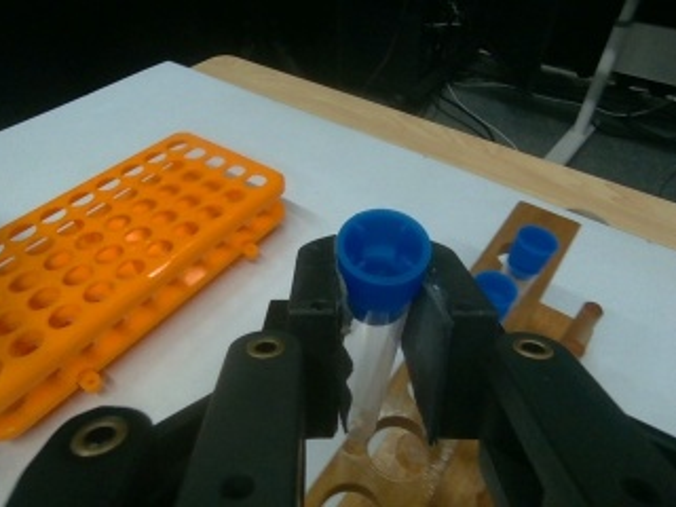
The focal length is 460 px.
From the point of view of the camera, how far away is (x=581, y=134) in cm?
159.1

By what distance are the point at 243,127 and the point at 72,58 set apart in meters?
0.796

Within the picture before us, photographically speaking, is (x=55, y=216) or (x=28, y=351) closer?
(x=28, y=351)

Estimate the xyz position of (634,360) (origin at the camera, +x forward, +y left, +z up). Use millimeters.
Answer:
(291, -186, -67)

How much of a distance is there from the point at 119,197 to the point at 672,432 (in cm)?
38.4

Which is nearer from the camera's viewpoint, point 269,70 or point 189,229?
point 189,229

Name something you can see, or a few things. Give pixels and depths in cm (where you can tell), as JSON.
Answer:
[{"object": "wooden rack", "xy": [541, 317]}, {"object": "orange rack", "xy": [91, 271], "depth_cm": 28.0}]

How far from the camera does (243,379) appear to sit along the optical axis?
0.208ft

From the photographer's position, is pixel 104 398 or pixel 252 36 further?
pixel 252 36

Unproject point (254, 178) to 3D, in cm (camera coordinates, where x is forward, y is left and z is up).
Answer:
(40.8, 7.5, 6.7)

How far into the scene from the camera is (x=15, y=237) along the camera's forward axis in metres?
0.331

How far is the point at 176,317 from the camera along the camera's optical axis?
31.3 cm

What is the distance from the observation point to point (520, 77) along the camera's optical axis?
1691mm

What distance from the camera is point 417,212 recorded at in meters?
0.393

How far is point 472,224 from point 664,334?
5.91 inches

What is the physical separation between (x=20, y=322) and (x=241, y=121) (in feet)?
1.043

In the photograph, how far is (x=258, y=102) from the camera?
0.535 metres

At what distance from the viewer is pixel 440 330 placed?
7.6cm
